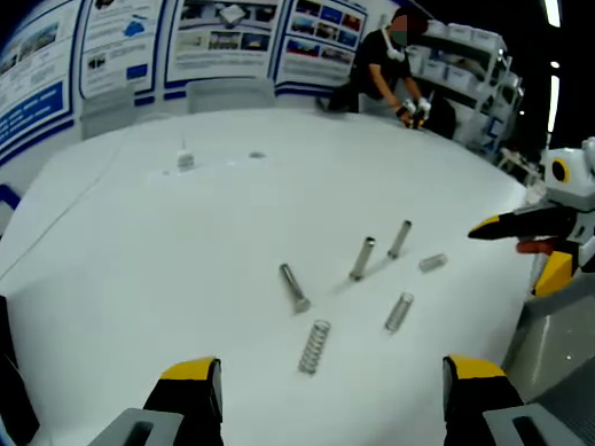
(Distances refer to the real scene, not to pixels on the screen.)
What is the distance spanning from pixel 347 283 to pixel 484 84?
2.41 metres

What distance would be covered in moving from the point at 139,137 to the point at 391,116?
158.7cm

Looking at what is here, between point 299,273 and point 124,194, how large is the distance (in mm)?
359

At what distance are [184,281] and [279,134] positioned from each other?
22.79 inches

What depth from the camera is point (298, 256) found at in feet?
0.98

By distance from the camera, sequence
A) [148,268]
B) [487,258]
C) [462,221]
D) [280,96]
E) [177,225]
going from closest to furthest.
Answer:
[148,268] → [177,225] → [487,258] → [462,221] → [280,96]

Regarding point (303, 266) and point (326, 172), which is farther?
point (326, 172)

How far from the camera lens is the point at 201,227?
12.61 inches

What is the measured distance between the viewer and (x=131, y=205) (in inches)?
13.51

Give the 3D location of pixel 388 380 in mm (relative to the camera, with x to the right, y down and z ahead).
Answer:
(80, 143, 177)

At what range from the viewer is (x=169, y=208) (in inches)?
13.70

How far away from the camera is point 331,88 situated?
2.44m

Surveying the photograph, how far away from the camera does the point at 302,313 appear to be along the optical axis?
232 mm

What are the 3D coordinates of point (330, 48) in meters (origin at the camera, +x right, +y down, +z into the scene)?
(0.279, -1.865, 2.085)

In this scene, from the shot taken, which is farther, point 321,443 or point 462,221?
point 462,221

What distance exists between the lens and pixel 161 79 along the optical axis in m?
1.50

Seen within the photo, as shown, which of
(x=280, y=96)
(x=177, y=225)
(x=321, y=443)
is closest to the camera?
(x=321, y=443)

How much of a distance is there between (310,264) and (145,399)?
23.6cm

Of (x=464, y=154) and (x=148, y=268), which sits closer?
(x=148, y=268)

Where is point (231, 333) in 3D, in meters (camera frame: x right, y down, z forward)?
(-0.065, 0.100, 0.205)

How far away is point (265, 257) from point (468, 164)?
116.4 centimetres

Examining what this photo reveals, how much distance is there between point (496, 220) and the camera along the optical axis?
0.22 m

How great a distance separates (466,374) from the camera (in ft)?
0.23
